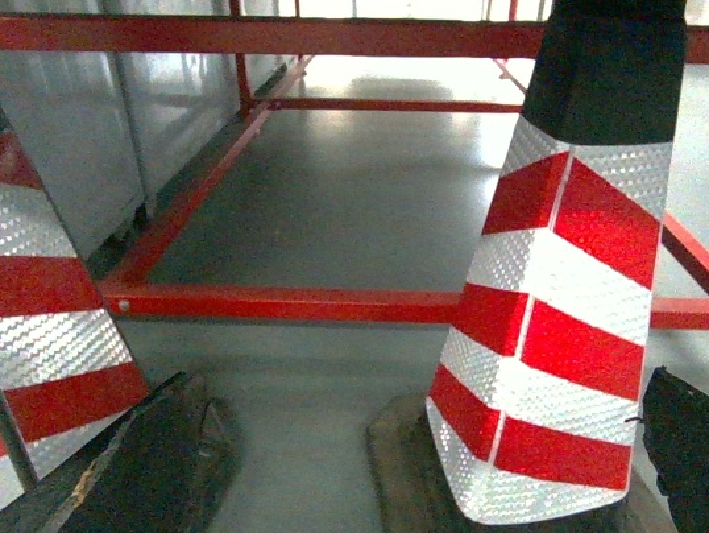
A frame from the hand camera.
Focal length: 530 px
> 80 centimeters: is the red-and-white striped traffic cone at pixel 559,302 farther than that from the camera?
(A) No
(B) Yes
(A) No
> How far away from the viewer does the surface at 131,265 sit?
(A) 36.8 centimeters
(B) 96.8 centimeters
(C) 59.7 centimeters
(B) 96.8 centimeters
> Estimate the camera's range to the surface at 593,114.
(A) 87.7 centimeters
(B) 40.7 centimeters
(B) 40.7 centimeters
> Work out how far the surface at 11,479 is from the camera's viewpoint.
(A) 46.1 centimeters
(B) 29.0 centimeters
(A) 46.1 centimeters
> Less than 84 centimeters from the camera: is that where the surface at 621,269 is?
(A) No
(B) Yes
(B) Yes
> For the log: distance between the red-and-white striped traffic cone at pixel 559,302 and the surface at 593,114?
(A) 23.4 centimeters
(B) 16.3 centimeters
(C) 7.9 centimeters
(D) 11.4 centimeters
(B) 16.3 centimeters
